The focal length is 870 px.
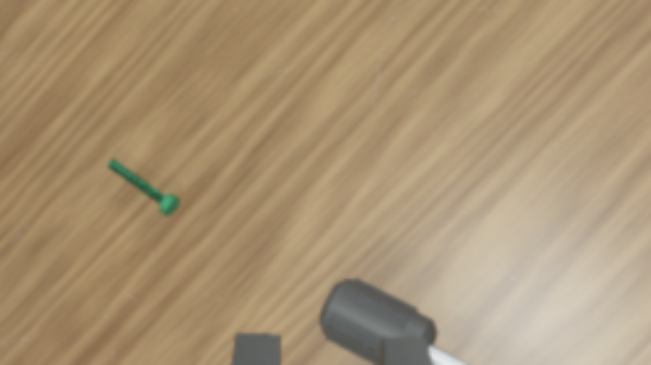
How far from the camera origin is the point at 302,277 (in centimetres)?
35.7

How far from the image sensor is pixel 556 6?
346 millimetres

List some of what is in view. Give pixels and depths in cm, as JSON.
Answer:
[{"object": "bolt", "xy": [146, 188], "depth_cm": 37.4}, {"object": "screwdriver", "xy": [390, 314], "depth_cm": 32.3}]

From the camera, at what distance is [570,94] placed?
0.340 m

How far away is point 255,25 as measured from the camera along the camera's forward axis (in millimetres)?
379

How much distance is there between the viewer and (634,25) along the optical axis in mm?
337

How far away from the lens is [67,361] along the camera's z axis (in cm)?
38.0

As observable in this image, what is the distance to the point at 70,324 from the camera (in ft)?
1.253

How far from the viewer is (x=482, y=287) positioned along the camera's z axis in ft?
1.111
